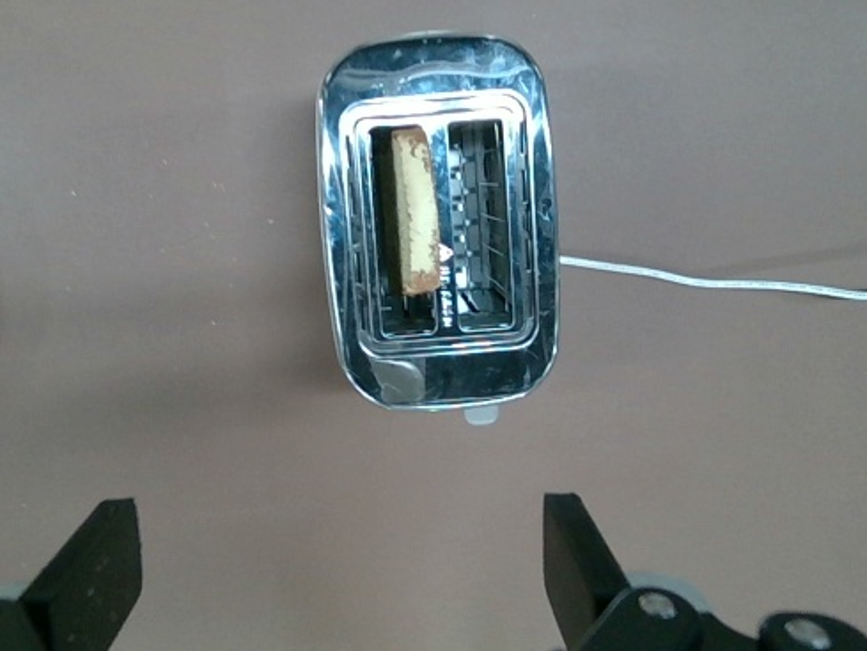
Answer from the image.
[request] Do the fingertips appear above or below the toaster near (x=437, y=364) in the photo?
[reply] below
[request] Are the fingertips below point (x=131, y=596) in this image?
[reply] no
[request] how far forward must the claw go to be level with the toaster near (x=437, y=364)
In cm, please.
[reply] 29.3 cm
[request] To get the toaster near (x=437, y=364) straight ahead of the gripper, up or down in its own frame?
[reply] down
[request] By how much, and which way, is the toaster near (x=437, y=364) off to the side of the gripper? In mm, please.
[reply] right by 47 mm
